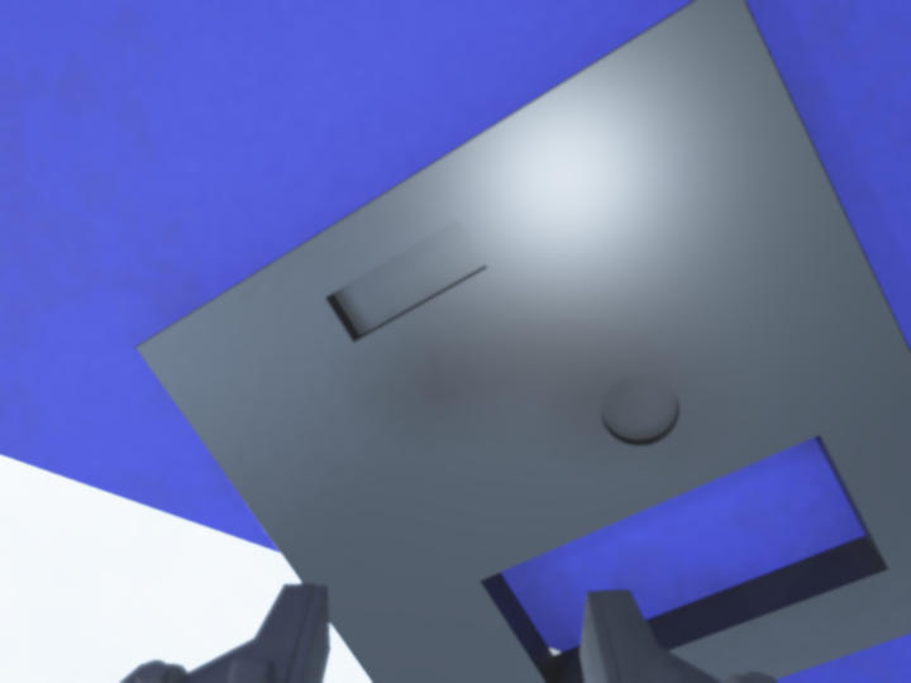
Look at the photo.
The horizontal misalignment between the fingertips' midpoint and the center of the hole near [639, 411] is 43 millimeters.
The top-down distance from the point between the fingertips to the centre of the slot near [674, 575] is 53 millimeters.
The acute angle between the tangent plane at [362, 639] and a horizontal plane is 0 degrees.
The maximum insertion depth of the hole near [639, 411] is 4 millimeters.
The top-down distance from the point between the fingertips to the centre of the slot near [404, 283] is 56 millimeters.
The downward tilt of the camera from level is 71 degrees.
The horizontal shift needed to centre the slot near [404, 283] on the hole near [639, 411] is 64 millimeters.
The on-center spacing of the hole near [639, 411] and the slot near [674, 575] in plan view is 46 millimeters.
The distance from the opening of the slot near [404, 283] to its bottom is 6 millimeters.
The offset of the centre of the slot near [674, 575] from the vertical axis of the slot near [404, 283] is 100 millimeters.
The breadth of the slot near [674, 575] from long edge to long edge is 40 millimeters.
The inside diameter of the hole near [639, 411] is 18 millimeters.
